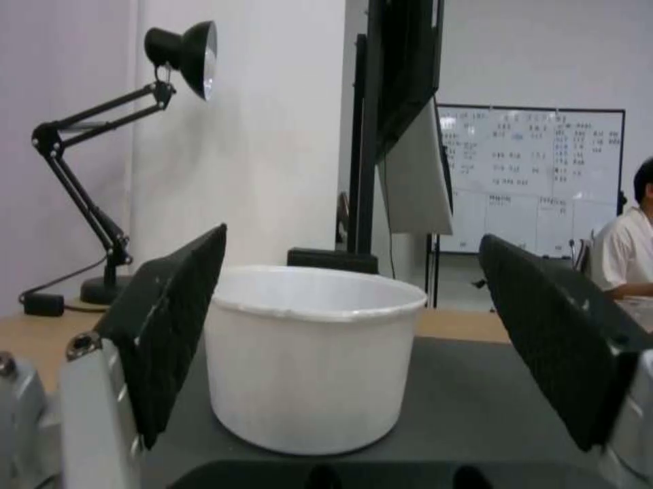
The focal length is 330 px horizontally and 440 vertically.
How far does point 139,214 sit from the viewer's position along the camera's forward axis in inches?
34.20

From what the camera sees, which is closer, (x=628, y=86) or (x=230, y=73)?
(x=230, y=73)

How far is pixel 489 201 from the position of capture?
2.83 metres

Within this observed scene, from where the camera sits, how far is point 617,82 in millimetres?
2809

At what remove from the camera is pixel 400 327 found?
26.7 centimetres

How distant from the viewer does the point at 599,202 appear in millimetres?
2829

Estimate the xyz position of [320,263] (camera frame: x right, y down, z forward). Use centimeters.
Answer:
(-1.2, 3.2, 72.6)

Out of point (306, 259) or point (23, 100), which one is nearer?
point (306, 259)

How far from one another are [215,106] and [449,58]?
260.5 cm

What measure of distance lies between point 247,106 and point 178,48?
21.0 centimetres

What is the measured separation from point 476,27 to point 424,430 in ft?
10.57

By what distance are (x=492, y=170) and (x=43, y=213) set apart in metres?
2.96

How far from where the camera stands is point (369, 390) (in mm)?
261

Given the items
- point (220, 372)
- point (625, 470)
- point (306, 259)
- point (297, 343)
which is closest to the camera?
point (625, 470)

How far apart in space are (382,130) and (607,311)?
3.419 ft

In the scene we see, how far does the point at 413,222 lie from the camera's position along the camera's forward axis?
79.62 inches

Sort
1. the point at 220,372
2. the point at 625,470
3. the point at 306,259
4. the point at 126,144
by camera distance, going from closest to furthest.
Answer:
the point at 625,470 < the point at 220,372 < the point at 306,259 < the point at 126,144

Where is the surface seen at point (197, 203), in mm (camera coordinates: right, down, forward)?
(-338, -80, 865)

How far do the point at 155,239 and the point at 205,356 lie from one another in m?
0.54

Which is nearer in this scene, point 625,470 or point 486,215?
point 625,470

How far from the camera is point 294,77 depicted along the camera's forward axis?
2.803 feet

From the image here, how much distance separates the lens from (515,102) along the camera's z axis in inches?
111.71

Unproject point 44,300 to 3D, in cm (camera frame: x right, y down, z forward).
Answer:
(-47.0, 7.2, 54.4)
